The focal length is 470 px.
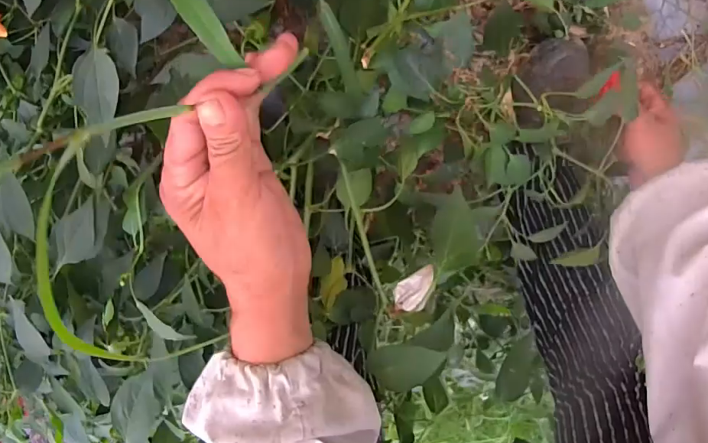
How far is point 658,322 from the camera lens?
281 mm

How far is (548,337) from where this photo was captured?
1.500 ft

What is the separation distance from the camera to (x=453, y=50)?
313mm

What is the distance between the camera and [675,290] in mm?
276

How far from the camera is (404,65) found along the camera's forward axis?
1.041 ft

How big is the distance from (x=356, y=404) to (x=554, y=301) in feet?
0.926

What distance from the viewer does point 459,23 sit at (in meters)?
0.312

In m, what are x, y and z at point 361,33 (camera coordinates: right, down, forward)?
(0.001, -0.149, 0.357)

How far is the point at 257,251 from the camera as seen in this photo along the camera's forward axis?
0.238m

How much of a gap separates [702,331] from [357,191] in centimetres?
30.8

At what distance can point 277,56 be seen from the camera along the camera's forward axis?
22.9 cm

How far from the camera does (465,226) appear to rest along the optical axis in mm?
357

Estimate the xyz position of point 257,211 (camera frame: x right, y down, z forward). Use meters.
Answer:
(-0.049, -0.005, 0.236)

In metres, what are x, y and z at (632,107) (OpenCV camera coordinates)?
(0.243, -0.103, 0.356)
